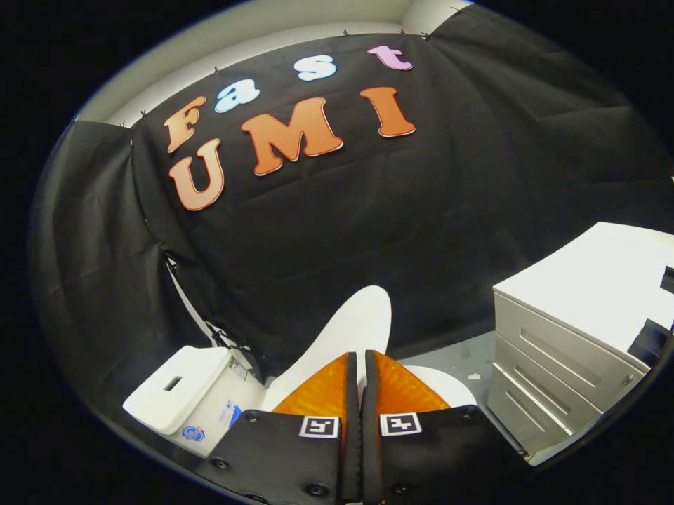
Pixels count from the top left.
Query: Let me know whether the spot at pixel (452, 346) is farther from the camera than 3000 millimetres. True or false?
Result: False
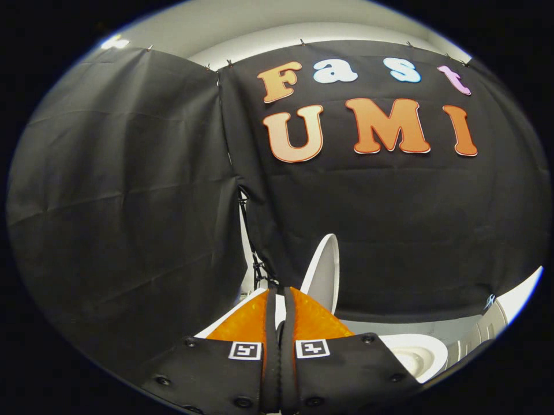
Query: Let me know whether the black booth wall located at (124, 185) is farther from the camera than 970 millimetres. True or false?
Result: False
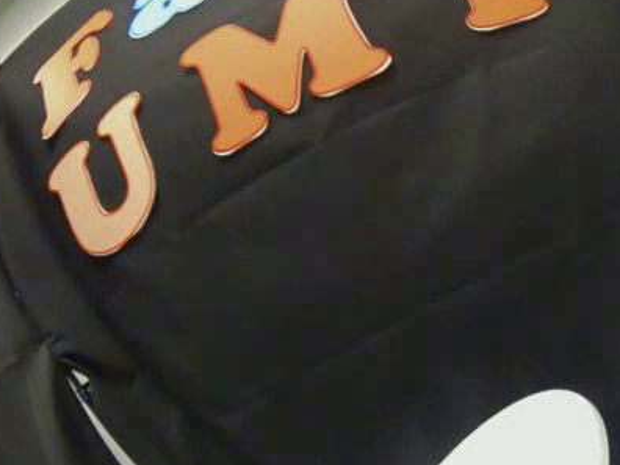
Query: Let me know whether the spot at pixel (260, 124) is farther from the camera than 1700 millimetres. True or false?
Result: False
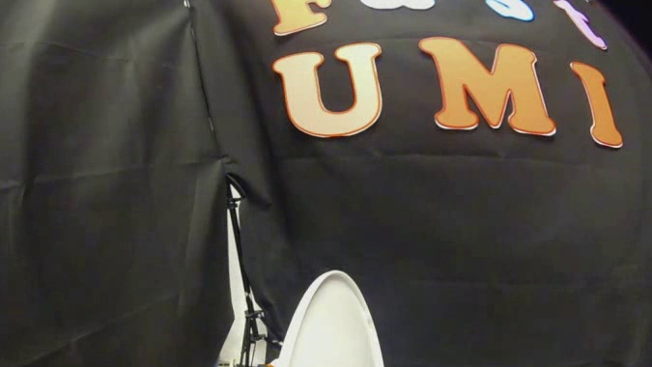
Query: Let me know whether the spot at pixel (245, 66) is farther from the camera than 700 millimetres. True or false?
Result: True
